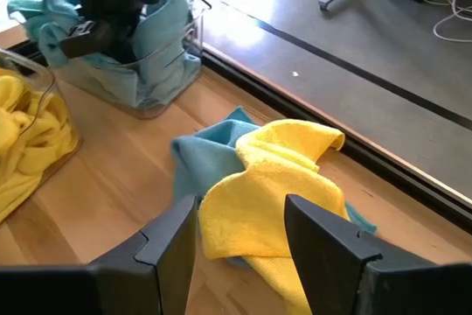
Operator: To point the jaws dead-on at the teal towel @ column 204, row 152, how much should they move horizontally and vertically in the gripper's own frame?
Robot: You'd move 25 mm to the left and 48 mm down.
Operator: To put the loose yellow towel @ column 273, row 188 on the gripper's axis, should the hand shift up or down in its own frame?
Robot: Move the gripper down.
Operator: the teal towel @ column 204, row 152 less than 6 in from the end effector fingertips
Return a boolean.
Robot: False
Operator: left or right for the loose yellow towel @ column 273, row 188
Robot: My answer: right.
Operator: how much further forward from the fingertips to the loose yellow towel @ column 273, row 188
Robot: 142 mm.
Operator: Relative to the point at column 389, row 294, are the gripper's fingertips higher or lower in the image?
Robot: The gripper's fingertips are higher in the image.
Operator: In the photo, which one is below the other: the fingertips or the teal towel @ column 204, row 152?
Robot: In the photo, the fingertips are below the teal towel @ column 204, row 152.
